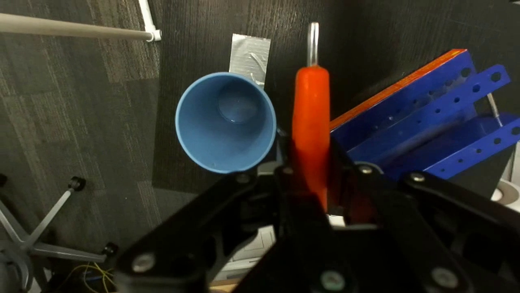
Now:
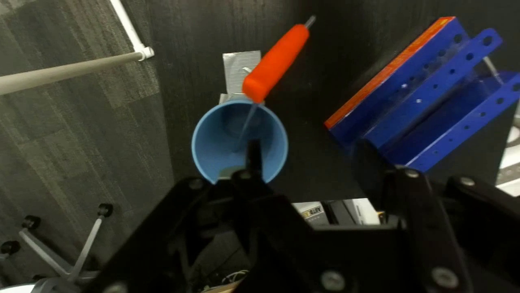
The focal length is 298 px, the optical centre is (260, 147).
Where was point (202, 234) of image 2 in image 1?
on the gripper
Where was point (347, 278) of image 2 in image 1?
on the gripper
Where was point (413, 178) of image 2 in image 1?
on the gripper
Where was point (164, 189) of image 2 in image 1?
[142, 175]
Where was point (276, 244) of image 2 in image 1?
on the gripper
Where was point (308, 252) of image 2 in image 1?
on the gripper
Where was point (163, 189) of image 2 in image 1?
[142, 175]
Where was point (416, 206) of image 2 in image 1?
on the gripper
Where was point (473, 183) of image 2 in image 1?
on the gripper
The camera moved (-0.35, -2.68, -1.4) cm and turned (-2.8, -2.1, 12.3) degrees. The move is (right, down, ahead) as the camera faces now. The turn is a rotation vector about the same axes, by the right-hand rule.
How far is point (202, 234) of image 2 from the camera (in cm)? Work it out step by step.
Same point in image 1: it moves with the camera, so can't triangulate
Depth ≈ 11.6 cm
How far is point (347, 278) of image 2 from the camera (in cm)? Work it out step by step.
Same point in image 1: it moves with the camera, so can't triangulate
Depth ≈ 7.0 cm
